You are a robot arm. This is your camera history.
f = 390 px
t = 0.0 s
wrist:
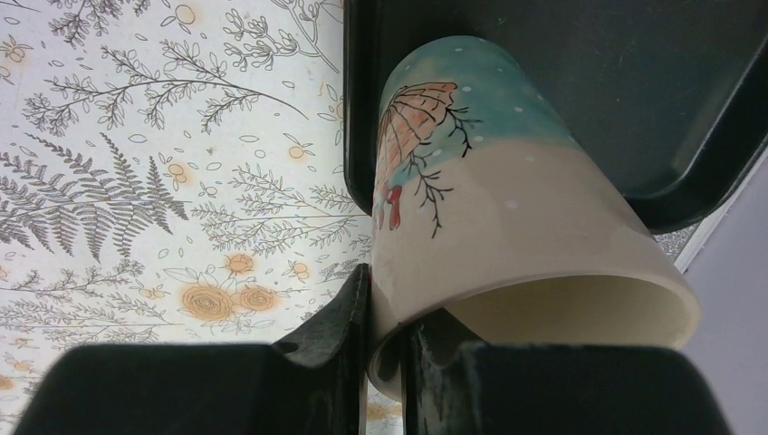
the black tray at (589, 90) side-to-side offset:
right by 11.6 cm
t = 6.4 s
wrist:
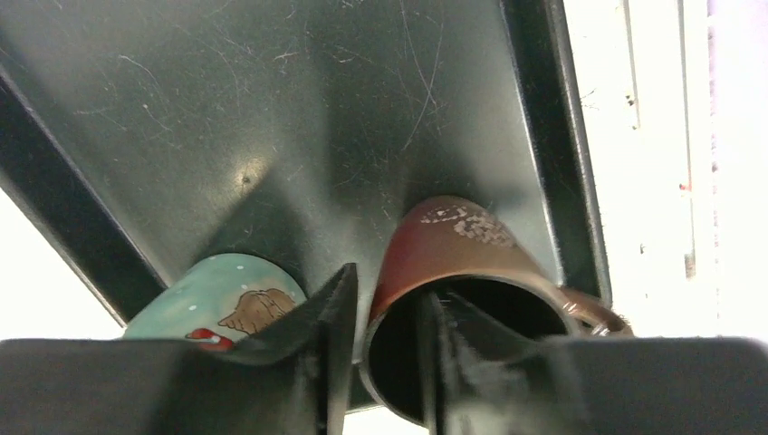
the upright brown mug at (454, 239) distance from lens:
13.4 cm
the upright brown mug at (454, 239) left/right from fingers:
right by 2.4 cm
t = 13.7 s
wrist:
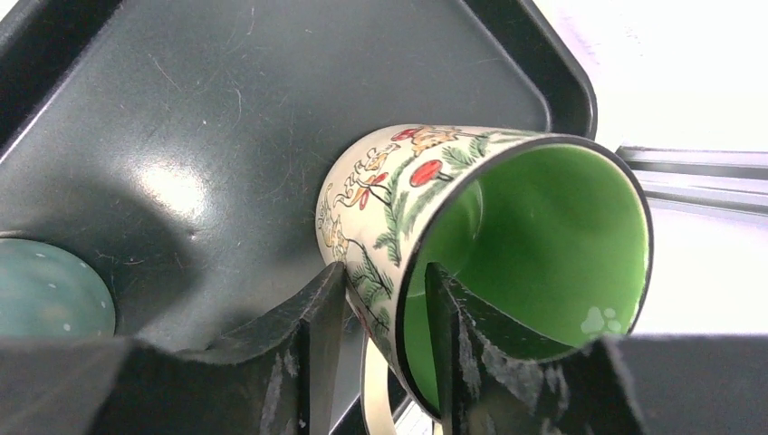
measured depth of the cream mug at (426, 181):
11.6 cm
